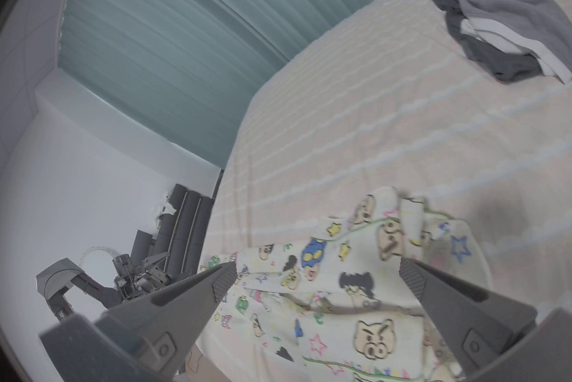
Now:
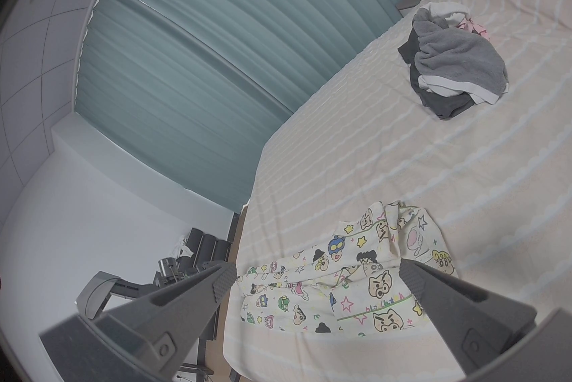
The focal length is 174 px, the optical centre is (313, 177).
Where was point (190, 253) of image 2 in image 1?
[173, 211]
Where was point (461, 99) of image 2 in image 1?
[527, 60]
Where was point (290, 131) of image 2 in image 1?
[282, 81]
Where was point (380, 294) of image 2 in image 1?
[371, 353]
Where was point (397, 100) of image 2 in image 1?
[428, 46]
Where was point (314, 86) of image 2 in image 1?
[317, 32]
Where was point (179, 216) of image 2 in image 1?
[163, 172]
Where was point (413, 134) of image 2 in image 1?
[453, 92]
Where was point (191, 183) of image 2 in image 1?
[175, 136]
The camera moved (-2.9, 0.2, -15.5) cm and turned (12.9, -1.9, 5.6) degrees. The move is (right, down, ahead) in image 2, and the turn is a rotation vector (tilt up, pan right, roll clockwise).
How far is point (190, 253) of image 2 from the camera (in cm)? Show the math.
Same point in image 1: (173, 211)
Lens distortion: too large to triangulate
Depth ≈ 161.5 cm
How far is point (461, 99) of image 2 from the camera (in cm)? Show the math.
Same point in image 1: (527, 60)
Lens distortion: too large to triangulate
Depth ≈ 29.3 cm
